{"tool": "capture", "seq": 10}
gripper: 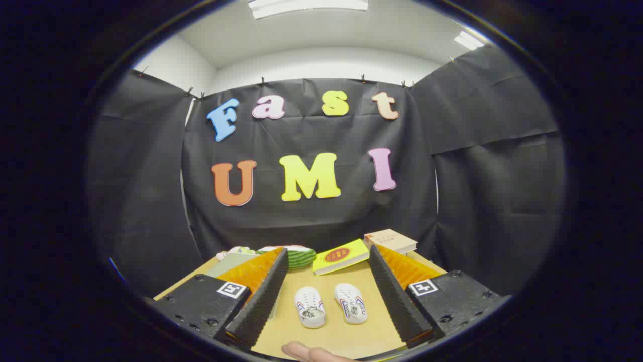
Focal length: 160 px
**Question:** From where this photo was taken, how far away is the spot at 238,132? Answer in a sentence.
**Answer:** The spot at 238,132 has a depth from the camera of 946 mm.

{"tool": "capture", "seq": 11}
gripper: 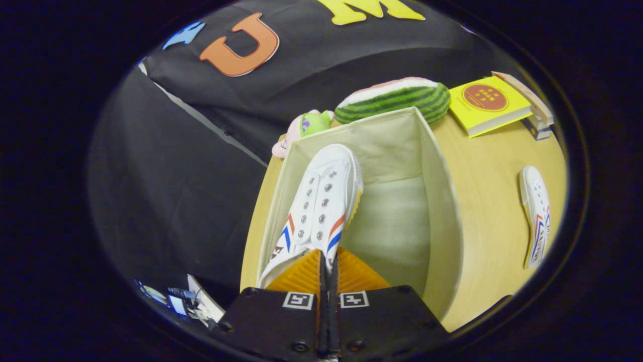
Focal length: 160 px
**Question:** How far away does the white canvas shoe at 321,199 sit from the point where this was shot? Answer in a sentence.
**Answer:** The white canvas shoe at 321,199 lies at roughly 146 mm from the camera.

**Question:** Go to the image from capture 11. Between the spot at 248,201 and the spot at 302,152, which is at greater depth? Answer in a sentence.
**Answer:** As for the spot at 248,201 and the spot at 302,152, the farther away is the spot at 248,201.

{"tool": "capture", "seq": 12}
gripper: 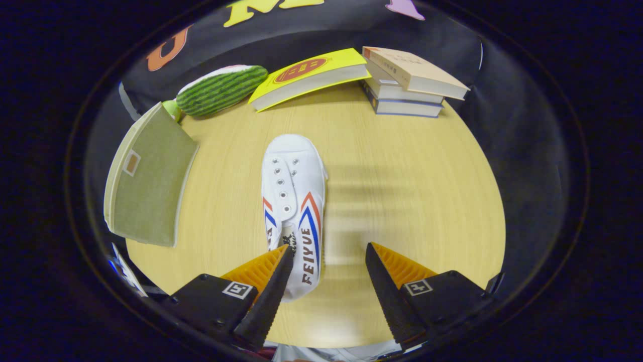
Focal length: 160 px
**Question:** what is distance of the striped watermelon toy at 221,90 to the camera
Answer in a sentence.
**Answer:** In camera coordinates, the striped watermelon toy at 221,90 has a depth of 261 mm.

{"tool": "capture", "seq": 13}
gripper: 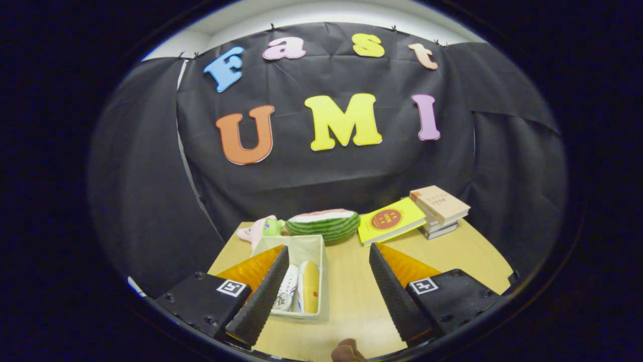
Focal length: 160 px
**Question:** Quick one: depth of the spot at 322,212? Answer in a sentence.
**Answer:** From the lens, the spot at 322,212 is about 608 mm away.

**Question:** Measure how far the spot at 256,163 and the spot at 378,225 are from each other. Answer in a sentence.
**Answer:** The 3D distance between the spot at 256,163 and the spot at 378,225 comes to 664 mm.

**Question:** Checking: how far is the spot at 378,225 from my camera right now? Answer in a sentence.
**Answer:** The distance between the lens and the spot at 378,225 is 602 mm.

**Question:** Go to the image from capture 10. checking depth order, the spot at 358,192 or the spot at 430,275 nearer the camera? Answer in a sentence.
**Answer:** Comparing the spot at 358,192 and the spot at 430,275, the smaller distance from the camera belongs to the spot at 430,275.

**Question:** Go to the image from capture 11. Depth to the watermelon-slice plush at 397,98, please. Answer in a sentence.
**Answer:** As far as I can tell, the watermelon-slice plush at 397,98 is 244 mm from the camera.

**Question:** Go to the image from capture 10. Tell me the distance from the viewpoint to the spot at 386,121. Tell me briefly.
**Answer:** The spot at 386,121 is at a depth of 1008 mm.

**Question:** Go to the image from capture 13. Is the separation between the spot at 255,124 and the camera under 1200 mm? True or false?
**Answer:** true

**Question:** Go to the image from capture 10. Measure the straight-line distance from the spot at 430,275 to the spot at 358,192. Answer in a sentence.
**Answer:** The distance separating the spot at 430,275 and the spot at 358,192 is roughly 898 mm.

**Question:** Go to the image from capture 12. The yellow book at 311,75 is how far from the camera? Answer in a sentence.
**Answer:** Measured from the camera, the yellow book at 311,75 is 244 mm away.

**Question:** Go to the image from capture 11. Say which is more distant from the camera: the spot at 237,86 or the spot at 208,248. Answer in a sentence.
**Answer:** Measured from the camera, the farther of the spot at 237,86 and the spot at 208,248 is the spot at 208,248.

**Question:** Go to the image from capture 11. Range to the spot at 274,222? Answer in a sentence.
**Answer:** As far as I can tell, the spot at 274,222 is 199 mm from the camera.

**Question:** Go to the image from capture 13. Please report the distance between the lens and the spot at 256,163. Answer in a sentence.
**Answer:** The spot at 256,163 lies at roughly 768 mm from the camera.

